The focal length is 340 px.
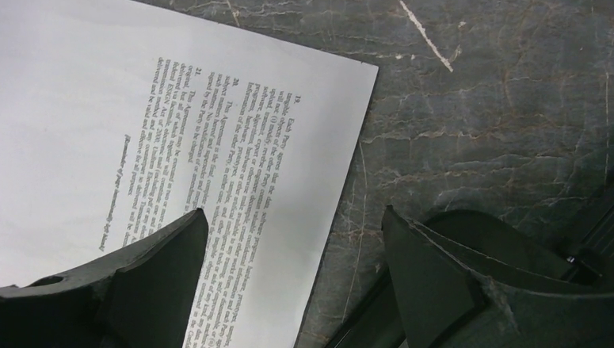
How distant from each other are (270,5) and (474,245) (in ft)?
0.510

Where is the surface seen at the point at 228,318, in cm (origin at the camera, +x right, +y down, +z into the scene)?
(-4.4, 8.1, 19.0)

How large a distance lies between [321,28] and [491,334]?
0.158 meters

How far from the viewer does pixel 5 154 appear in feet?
0.637

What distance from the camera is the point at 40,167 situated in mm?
193

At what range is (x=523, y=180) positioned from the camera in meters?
0.178

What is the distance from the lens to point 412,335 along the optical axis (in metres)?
0.111

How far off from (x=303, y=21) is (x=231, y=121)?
64 millimetres

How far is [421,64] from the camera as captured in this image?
6.99 inches

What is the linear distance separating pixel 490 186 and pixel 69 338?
0.604ft

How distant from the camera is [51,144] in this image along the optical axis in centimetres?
19.2

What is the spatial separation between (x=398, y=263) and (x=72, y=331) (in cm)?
10.0

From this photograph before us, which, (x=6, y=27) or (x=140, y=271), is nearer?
(x=140, y=271)

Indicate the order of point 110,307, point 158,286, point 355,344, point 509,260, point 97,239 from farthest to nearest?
point 97,239 → point 355,344 → point 509,260 → point 158,286 → point 110,307

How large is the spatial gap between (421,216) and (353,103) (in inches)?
2.73

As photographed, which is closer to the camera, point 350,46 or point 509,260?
point 509,260

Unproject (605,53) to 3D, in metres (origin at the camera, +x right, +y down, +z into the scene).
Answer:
(0.147, -0.059, 0.172)

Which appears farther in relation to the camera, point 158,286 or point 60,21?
point 60,21

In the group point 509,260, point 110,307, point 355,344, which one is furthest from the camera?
point 355,344

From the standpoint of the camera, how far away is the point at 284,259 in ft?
0.614

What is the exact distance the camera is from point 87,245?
0.194 meters

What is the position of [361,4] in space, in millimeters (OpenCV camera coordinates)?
(28, -87, 178)

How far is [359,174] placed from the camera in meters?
0.183
